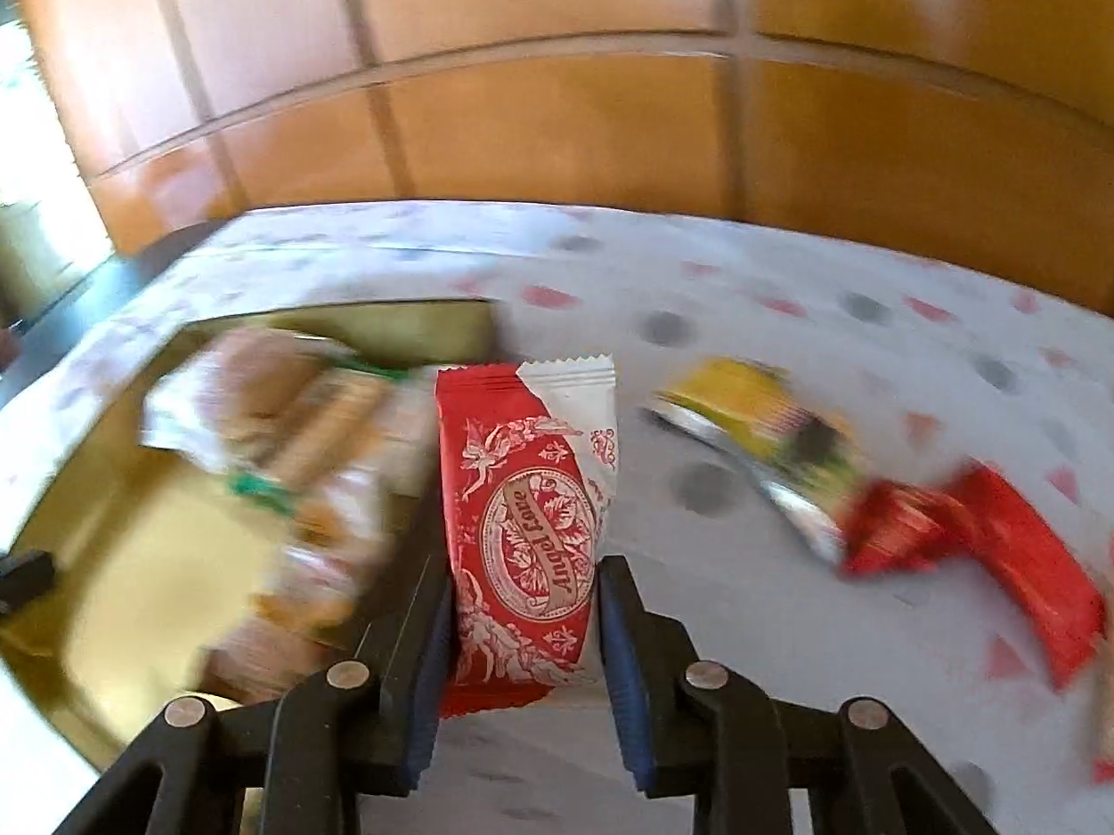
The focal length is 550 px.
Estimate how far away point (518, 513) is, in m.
0.118
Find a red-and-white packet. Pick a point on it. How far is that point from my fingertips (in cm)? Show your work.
Where the fingertips would meet: pixel (530, 575), depth: about 12.9 cm
Red-and-white packet: pixel (524, 435), depth: about 12.8 cm
Forward = object depth - fingertip depth = 12.8 - 12.9 = -0.1 cm
Right of the fingertips: about -0.1 cm
Down from the fingertips: about -3.4 cm
Straight-line distance = sqrt(forward^2 + right^2 + down^2) = sqrt((-0.1)^2 + (-0.1)^2 + (-3.4)^2) = 3.4 cm
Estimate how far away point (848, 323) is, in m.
0.302
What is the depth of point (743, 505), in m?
0.231
